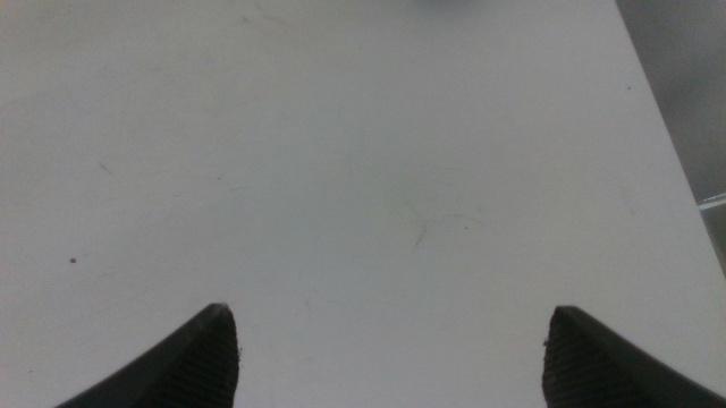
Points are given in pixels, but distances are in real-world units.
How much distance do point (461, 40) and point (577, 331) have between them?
27.5 centimetres

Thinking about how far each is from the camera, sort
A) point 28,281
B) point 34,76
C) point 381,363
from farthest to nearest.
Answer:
point 34,76
point 28,281
point 381,363

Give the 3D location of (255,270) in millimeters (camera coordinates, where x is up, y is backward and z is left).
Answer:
(-42, -324, 68)

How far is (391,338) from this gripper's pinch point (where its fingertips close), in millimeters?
202

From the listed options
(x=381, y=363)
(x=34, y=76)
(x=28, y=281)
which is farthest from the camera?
(x=34, y=76)

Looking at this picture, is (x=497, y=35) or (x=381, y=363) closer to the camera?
(x=381, y=363)

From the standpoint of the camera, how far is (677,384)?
0.270ft

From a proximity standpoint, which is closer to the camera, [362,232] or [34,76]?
[362,232]

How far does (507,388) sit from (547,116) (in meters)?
0.17

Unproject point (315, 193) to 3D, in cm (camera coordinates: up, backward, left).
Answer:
(0.6, -33.0, 3.1)

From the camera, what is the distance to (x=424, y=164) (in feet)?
1.08

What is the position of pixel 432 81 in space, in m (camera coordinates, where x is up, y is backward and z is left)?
(0.080, -0.337, -0.045)

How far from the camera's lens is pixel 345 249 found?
1.059ft

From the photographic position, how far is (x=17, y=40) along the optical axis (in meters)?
0.36

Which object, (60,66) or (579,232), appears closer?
(579,232)

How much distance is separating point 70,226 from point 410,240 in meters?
0.22

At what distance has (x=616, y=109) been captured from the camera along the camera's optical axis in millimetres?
329

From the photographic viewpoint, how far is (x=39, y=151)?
351mm

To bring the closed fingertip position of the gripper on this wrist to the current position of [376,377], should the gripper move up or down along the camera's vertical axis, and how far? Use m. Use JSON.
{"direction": "down", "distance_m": 0.074}

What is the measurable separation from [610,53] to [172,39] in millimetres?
295

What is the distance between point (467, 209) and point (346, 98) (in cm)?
10.8

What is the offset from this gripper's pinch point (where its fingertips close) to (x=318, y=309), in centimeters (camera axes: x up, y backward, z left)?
(-3.5, -19.9, 3.5)

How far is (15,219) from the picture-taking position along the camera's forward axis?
0.34 meters

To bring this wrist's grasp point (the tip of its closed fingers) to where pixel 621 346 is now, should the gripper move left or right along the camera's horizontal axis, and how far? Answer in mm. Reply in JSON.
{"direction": "right", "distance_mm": 41}

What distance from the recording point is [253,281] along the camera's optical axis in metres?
0.32

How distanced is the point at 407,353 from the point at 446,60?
18.9 cm

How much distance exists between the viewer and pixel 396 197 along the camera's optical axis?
326 millimetres
